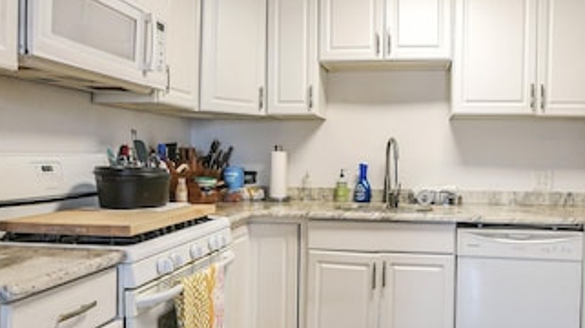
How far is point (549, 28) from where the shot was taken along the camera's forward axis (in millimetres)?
2397

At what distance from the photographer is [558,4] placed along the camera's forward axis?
7.81 ft

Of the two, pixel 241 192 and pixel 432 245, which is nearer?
pixel 432 245

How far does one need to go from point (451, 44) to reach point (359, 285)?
1.42 meters

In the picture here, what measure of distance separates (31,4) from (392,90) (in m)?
1.97

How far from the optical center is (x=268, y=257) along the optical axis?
2.55 metres

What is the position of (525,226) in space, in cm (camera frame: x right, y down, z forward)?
(118, 32, 217)

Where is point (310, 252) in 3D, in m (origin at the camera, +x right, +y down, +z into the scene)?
(0.12, 0.47, 2.46)

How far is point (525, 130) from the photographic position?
2702 millimetres

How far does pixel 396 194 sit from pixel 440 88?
723 mm

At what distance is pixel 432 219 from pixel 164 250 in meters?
1.27

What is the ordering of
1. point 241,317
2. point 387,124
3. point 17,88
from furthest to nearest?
point 387,124 > point 241,317 > point 17,88

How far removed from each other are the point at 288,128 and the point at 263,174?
35 cm

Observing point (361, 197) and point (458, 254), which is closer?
point (458, 254)

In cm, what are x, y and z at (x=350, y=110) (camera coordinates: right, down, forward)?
(40, -35, 300)

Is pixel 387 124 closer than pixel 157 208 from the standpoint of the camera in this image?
No

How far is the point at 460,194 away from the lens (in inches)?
110

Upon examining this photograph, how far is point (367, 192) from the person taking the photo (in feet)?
9.38

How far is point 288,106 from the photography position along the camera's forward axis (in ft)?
9.22

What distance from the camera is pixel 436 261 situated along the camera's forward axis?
228cm

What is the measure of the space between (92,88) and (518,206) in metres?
2.36

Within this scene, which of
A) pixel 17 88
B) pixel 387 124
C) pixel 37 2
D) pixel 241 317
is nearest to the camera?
pixel 37 2

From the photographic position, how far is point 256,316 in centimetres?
255
